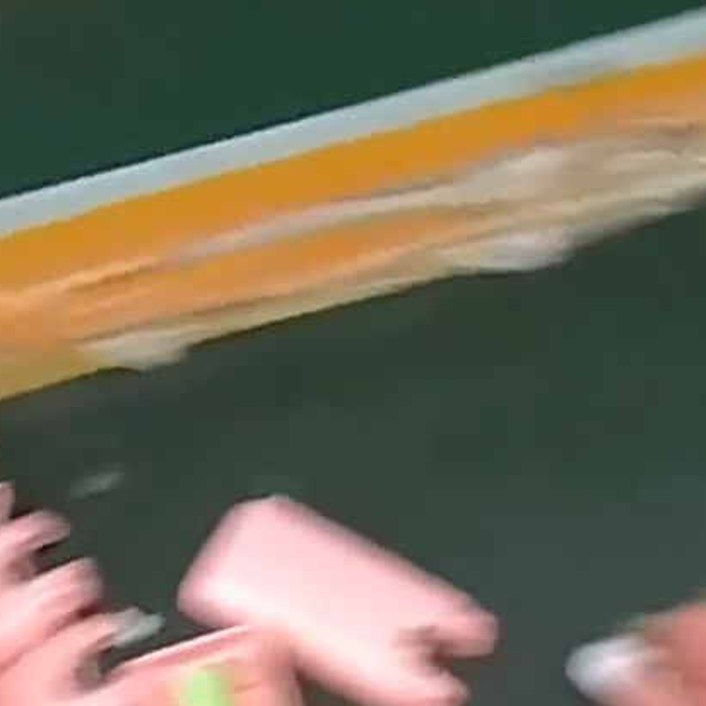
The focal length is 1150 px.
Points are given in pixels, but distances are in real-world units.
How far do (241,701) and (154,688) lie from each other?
0.029m

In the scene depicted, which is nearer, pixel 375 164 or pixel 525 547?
pixel 525 547

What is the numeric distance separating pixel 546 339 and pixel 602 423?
4.0cm

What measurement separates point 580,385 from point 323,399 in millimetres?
97

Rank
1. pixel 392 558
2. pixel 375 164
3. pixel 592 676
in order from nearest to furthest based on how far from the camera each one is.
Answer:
pixel 592 676 < pixel 392 558 < pixel 375 164

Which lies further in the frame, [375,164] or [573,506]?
[375,164]

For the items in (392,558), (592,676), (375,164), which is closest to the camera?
(592,676)

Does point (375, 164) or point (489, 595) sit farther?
point (375, 164)

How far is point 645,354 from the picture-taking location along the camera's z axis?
433 millimetres

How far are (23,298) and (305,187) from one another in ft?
0.377

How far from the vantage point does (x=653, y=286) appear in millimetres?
445

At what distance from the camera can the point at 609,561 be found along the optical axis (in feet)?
1.335

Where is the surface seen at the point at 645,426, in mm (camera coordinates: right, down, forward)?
(109, 27, 421)

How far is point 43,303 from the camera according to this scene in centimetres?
43.5

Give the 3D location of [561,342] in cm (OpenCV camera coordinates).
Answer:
(8.0, -0.4, 43.6)

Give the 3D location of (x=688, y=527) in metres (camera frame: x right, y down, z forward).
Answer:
(0.122, 0.063, 0.406)

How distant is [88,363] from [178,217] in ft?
0.214

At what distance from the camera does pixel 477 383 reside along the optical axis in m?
0.428

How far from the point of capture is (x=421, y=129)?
46.2cm

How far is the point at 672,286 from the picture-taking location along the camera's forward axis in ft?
1.463

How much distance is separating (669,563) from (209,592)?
6.41 inches

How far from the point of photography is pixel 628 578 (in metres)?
0.404

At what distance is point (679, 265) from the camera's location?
1.478 feet
